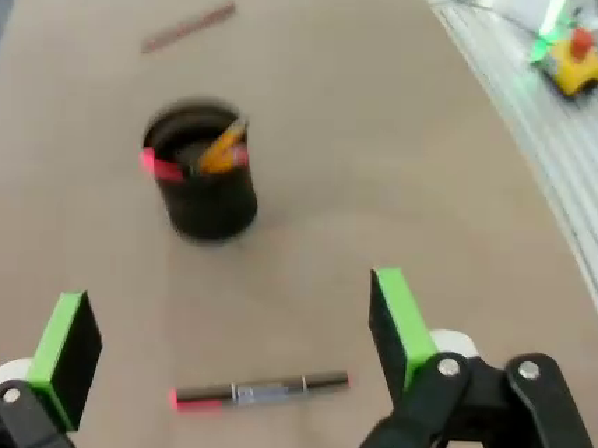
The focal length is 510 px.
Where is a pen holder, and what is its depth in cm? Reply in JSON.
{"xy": [211, 207], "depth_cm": 39.8}
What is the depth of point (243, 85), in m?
0.562
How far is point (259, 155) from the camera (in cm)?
49.8
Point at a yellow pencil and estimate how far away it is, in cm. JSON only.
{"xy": [214, 161], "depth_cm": 37.2}
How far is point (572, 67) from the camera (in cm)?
61.8
